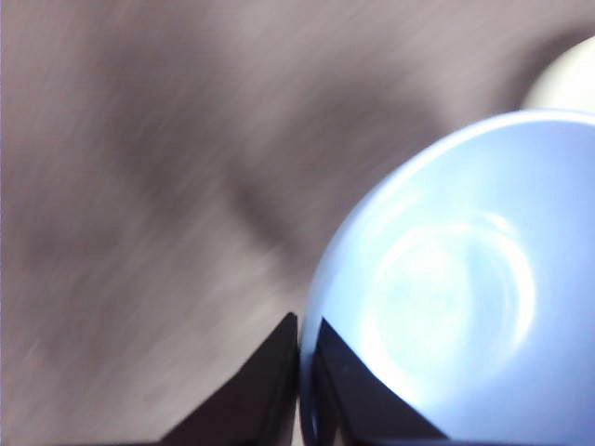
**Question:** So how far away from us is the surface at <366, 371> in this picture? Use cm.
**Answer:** Somewhere near 8.7 cm.

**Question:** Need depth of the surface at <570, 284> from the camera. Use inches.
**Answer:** Somewhere near 6.1 in.

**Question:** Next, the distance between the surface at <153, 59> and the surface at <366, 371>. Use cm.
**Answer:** approx 21.0 cm

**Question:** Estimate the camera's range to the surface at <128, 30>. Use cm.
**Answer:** It's about 22.9 cm away.

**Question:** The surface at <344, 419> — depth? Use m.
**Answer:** The depth is 0.072 m.

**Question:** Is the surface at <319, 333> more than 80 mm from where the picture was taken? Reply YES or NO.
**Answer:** YES

